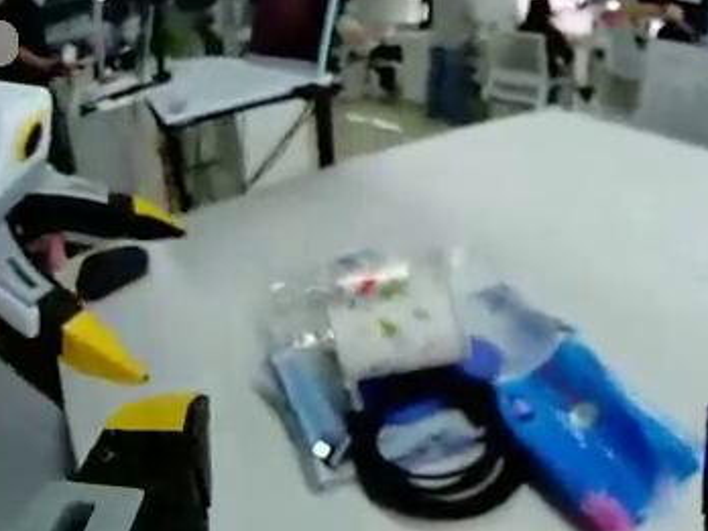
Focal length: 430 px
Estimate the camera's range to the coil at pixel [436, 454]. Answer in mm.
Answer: 249
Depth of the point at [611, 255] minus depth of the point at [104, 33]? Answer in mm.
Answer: -3171
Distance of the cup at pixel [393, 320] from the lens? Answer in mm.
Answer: 269
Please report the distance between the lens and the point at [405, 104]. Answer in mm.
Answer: 4265
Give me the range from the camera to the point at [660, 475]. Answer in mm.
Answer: 177
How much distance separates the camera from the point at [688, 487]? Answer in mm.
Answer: 186
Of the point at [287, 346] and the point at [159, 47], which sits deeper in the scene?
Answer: point at [159, 47]
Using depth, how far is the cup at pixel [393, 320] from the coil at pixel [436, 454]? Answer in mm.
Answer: 90
